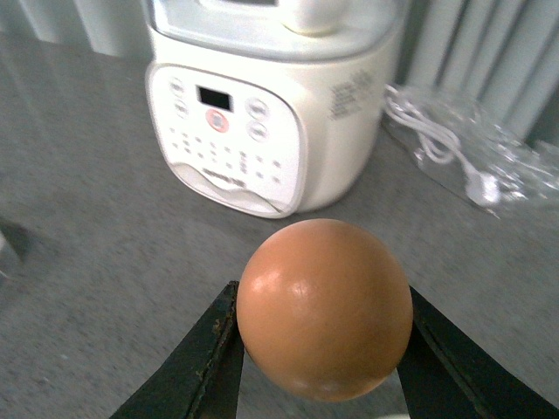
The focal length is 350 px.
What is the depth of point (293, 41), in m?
0.238
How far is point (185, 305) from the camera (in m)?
0.288
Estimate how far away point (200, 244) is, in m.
0.334
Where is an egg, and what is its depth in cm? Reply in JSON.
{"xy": [325, 310], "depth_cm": 7.2}
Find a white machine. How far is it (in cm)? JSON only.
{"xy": [266, 91], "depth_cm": 24.0}
